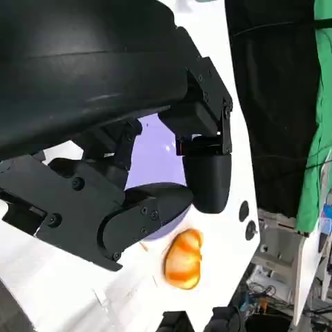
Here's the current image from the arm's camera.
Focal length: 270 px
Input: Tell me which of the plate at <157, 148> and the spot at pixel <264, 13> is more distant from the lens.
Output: The spot at pixel <264, 13> is the farther one.
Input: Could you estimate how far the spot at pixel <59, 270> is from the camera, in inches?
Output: I'd say 12.1 in.
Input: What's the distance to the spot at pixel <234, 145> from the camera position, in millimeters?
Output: Estimated at 611 mm.
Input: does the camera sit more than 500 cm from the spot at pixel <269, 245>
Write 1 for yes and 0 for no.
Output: 0
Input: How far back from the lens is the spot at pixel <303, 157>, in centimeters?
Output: That's 91.6 cm.
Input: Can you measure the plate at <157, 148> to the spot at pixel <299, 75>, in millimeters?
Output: Estimated: 654 mm.
